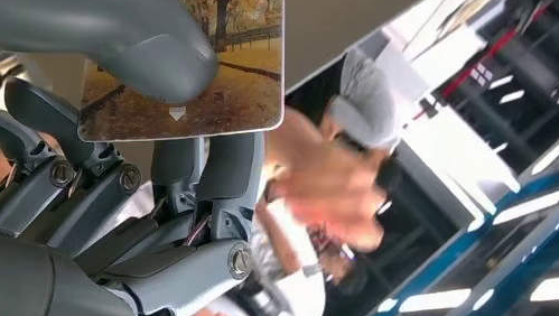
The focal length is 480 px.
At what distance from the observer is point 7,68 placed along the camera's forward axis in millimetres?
496

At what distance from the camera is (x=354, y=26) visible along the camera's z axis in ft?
1.52

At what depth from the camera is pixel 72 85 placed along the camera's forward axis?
408 millimetres

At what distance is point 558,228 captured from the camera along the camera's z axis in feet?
13.85

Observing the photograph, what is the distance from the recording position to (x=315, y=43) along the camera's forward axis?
450 mm
